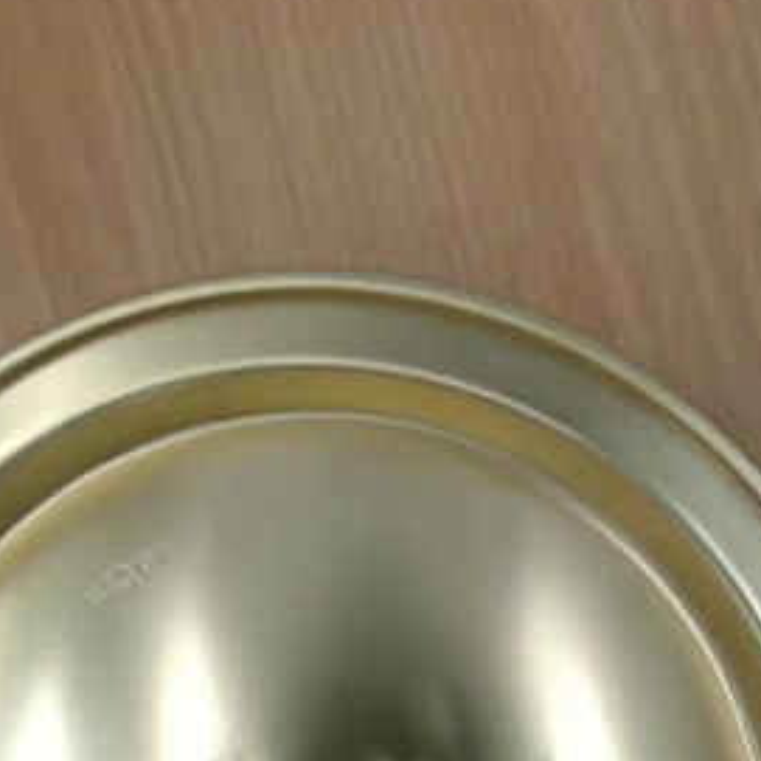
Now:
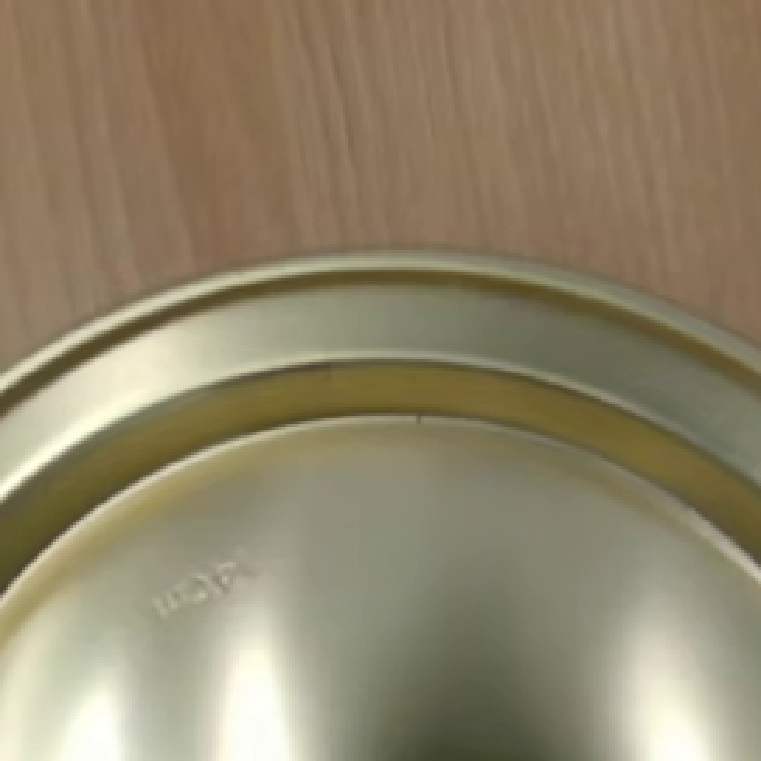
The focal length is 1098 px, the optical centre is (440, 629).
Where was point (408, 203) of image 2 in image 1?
[235, 214]
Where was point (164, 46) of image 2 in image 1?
[1, 83]
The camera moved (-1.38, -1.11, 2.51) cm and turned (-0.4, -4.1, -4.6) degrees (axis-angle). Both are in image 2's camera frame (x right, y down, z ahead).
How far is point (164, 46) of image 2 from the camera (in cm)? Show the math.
In image 1: (1, 83)
Lens distortion: too large to triangulate
Estimated depth ≈ 21.3 cm
